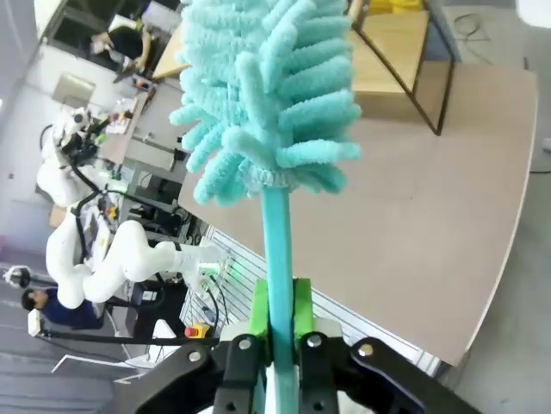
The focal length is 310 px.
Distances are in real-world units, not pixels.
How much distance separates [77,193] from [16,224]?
603.1cm

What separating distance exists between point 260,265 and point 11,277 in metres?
2.163

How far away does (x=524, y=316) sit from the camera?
3.239 feet

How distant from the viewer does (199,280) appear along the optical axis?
3.882 ft

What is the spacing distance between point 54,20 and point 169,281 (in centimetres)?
570.0

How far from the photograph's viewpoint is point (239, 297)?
1.098 m

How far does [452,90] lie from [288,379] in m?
0.663

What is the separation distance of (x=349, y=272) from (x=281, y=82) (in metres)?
0.605

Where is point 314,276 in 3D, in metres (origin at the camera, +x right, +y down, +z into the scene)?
(0.092, 0.148, 0.727)

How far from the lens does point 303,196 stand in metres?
0.807

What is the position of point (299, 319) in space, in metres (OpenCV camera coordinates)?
(0.010, 0.045, 0.127)

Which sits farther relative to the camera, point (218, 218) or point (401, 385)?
point (218, 218)

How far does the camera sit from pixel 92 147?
0.856 metres

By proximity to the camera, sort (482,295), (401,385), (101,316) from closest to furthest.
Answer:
1. (401,385)
2. (482,295)
3. (101,316)

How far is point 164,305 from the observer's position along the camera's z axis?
8.231ft

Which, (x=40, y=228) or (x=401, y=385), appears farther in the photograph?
(x=40, y=228)

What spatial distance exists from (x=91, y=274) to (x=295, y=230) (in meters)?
0.872

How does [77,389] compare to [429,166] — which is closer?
[429,166]

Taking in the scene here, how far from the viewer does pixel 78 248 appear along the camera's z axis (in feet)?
3.477

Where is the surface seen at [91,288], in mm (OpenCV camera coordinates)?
(-702, 284, 1026)

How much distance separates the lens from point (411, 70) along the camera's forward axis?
46.6 centimetres

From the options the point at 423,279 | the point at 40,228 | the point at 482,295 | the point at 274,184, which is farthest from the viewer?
the point at 40,228

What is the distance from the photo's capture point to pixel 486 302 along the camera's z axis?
445 mm
